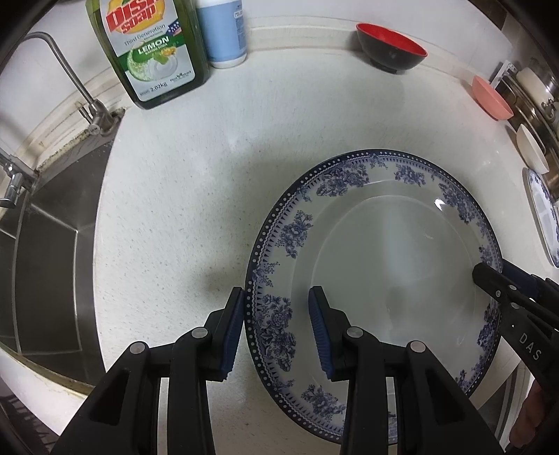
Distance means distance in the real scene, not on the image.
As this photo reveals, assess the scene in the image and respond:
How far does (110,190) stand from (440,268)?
12.30 inches

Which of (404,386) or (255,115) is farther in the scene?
(255,115)

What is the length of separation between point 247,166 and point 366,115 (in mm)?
147

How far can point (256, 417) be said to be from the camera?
0.114 m

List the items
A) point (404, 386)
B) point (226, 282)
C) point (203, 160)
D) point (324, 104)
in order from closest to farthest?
point (404, 386) → point (226, 282) → point (203, 160) → point (324, 104)

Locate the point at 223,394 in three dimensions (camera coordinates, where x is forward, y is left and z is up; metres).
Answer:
(0.120, 0.038, -0.111)

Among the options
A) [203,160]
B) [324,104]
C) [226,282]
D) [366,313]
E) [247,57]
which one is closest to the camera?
[366,313]

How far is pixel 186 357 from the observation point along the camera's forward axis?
0.204 feet

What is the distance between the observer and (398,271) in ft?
0.423

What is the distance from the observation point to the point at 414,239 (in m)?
0.135

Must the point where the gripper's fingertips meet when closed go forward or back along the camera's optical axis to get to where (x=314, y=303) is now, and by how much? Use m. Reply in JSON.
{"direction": "back", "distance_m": 0.029}

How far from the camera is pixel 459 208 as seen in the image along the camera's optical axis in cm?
13.1

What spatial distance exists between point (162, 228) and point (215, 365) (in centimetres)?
12.9

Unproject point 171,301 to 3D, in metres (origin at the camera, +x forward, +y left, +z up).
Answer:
(0.141, 0.078, -0.047)

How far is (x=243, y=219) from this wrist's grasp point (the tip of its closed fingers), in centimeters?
6.2

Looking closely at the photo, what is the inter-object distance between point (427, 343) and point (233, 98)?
0.295 meters

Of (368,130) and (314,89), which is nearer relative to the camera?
(368,130)

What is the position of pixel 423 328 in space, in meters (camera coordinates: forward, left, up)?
(0.113, -0.101, -0.062)

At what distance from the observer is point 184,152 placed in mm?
183

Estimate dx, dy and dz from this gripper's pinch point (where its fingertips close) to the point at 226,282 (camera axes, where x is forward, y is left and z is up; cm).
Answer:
(1.5, 3.5, 0.4)

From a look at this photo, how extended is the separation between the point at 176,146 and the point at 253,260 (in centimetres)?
15.1

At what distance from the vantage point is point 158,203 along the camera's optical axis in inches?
6.56

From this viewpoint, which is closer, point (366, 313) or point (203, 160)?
point (366, 313)

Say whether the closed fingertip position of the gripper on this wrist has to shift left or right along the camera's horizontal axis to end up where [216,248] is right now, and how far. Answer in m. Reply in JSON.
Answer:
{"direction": "left", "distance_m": 0.044}

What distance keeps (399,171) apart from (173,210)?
0.608 feet

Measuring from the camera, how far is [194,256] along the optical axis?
15.1 centimetres

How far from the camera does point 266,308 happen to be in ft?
0.374
